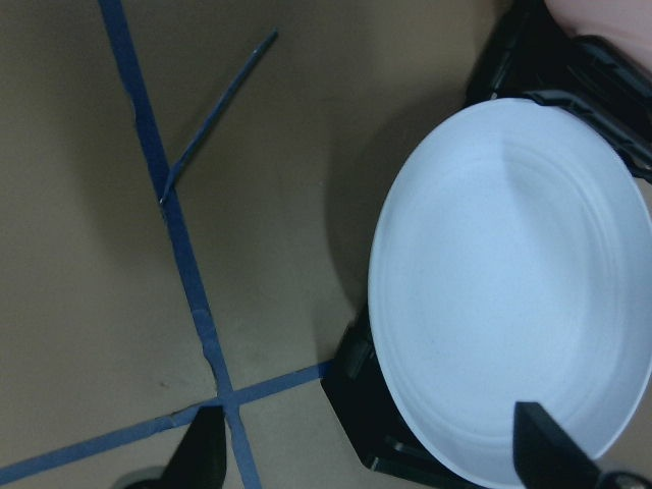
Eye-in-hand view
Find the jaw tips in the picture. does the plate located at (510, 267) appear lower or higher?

Higher

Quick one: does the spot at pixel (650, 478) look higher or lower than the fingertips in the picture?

Lower

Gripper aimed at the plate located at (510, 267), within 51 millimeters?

Nope

